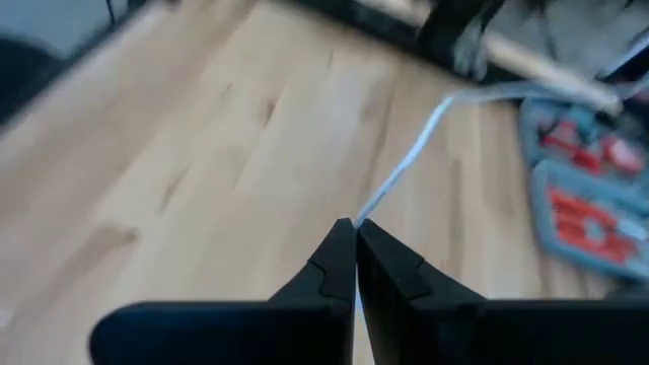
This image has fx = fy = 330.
Depth estimate for the point at (74, 41), please.

33.1 cm.

depth from camera for the point at (24, 188)

24.7 cm.

Nearer to camera: the point at (467, 91), or the point at (114, 68)?

The point at (114, 68).

Checking: how far is the point at (497, 249) from my camera right now?

35.3 cm.

What's the 3D distance the point at (114, 68) to the point at (24, 188)?

14.5 cm.

How far away from the viewer does the point at (420, 208) sit?

35.1 cm.

